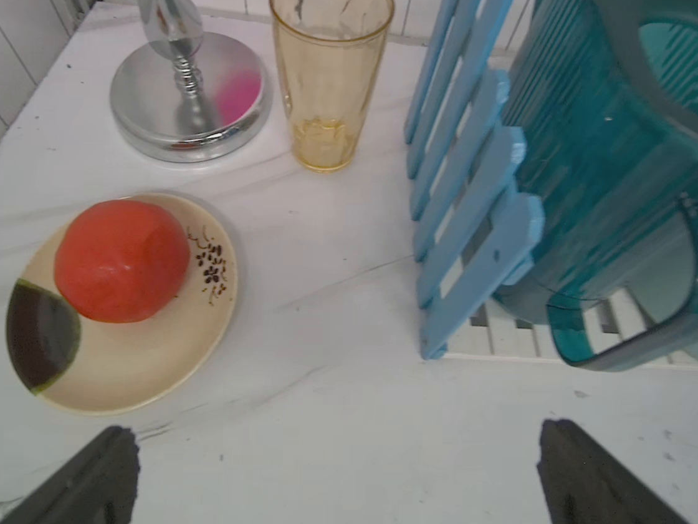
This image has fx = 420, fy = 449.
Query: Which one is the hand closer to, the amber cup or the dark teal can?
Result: the dark teal can
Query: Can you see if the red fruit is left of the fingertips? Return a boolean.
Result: true
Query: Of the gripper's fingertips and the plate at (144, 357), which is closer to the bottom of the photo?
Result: the gripper's fingertips
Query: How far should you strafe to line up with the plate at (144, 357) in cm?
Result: left by 11.7 cm
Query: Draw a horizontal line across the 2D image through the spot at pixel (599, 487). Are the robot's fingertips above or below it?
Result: above
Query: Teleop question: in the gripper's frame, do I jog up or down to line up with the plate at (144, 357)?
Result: down
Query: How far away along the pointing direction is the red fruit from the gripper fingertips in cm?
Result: 14.6 cm
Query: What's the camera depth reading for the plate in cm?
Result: 27.9 cm
